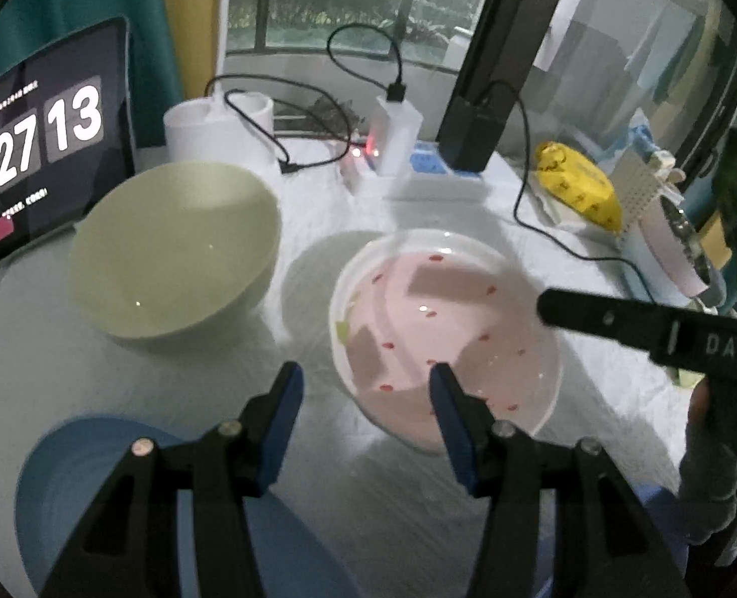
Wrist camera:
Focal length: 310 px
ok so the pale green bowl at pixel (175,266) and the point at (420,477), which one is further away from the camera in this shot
the pale green bowl at pixel (175,266)
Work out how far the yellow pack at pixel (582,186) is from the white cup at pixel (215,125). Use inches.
approx. 14.3 inches
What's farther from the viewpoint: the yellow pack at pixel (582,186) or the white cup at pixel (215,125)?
the yellow pack
